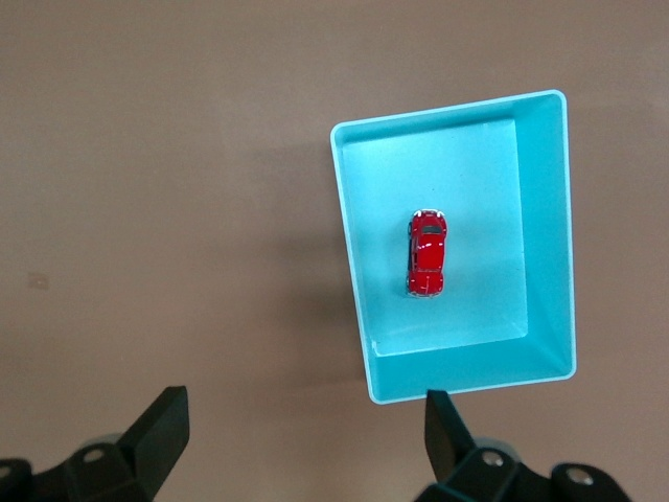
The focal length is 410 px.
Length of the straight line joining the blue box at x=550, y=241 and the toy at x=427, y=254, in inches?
5.6 inches
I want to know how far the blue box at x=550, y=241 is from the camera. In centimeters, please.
46.6 centimeters
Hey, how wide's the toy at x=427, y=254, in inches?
1.7 inches
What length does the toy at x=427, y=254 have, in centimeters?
11.0 centimeters
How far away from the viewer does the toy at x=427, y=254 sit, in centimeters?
50.0 centimeters
